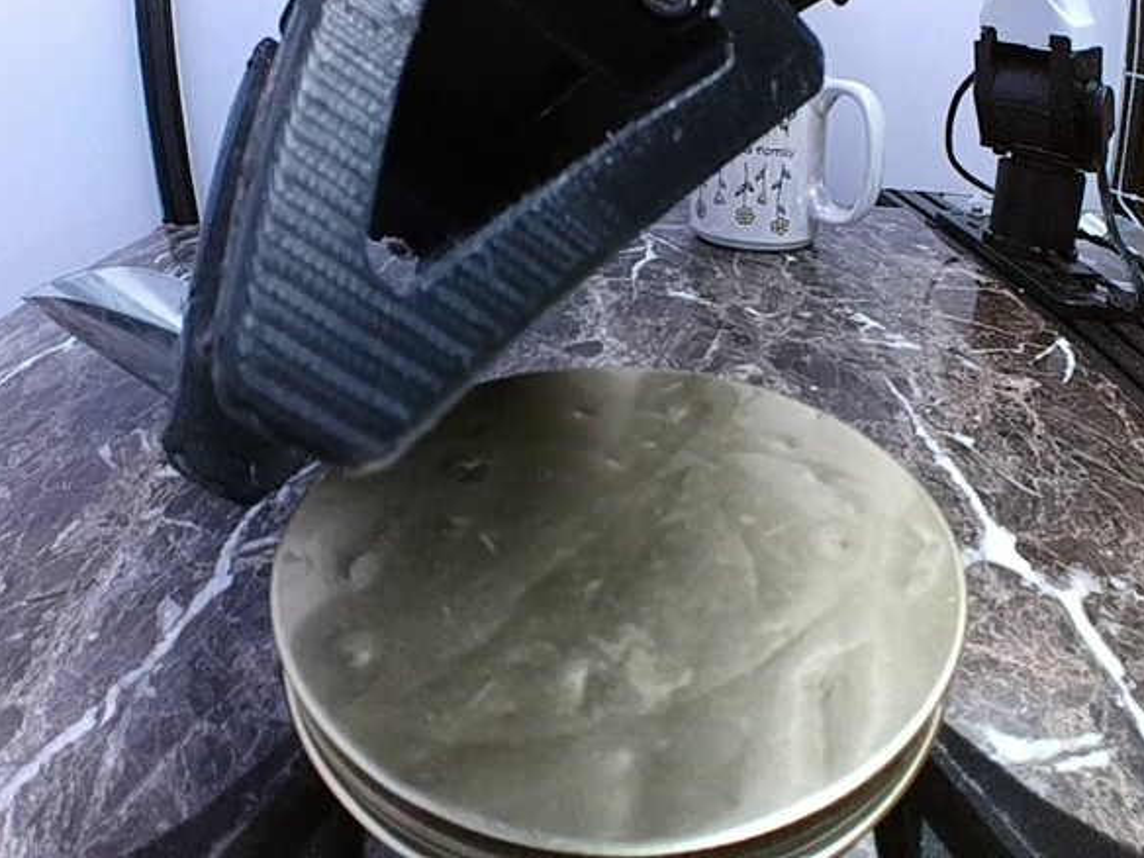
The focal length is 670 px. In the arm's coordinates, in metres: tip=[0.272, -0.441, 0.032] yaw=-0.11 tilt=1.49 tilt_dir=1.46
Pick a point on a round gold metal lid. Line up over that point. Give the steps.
Round gold metal lid: pixel (643, 612)
Where the gripper would land: (618, 747)
Offset right in the image ~ 0.003 m
Offset up in the image ~ -0.009 m (as if seen from straight overhead; perspective puts the point's pixel above the landing spot)
Image right, in the arm's axes = (cos(yaw), sin(yaw)) = (cos(-0.11), sin(-0.11)) = (0.994, -0.110)
Image up, in the arm's axes = (-sin(yaw), cos(yaw)) = (0.110, 0.994)
Move = offset right * image right + offset up * image up = 0.003 * (0.994, -0.110) + (-0.009) * (0.110, 0.994) = (0.002, -0.009) m
Goal = tip + move = (0.272, -0.441) + (0.002, -0.009) = (0.274, -0.450) m
Distance to move = sqrt(0.002**2 + (-0.009)**2) = 0.009 m
Lined up to begin with (within 0.02 m)? 0.009 < 0.02, so yes
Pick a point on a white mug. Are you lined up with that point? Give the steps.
White mug: pixel (761, 202)
Where the gripper would land: (618, 747)
Offset right in the image ~ 0.091 m
Offset up in the image ~ 0.330 m
Image right, in the arm's axes = (cos(yaw), sin(yaw)) = (cos(-0.11), sin(-0.11)) = (0.994, -0.110)
Image up, in the arm's axes = (-sin(yaw), cos(yaw)) = (0.110, 0.994)
Move = offset right * image right + offset up * image up = 0.091 * (0.994, -0.110) + 0.330 * (0.110, 0.994) = (0.127, 0.318) m
Goal = tip + move = (0.272, -0.441) + (0.127, 0.318) = (0.399, -0.123) m
Distance to move = sqrt(0.127**2 + 0.318**2) = 0.342 m
Lined up (within 0.02 m)? 0.342 >= 0.02, so no
